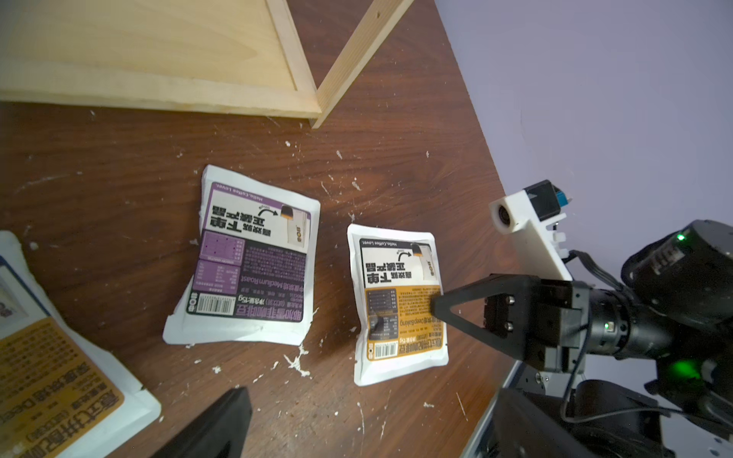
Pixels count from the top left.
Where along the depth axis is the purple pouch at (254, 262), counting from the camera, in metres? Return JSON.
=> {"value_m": 0.191}
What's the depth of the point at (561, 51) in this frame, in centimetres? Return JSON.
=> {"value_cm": 44.4}
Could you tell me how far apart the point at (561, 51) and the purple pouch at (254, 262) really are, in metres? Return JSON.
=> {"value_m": 0.588}
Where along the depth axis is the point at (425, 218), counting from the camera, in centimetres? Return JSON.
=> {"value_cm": 35.0}
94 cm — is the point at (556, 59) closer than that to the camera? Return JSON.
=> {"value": true}
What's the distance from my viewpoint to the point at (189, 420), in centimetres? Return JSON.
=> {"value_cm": 16.2}
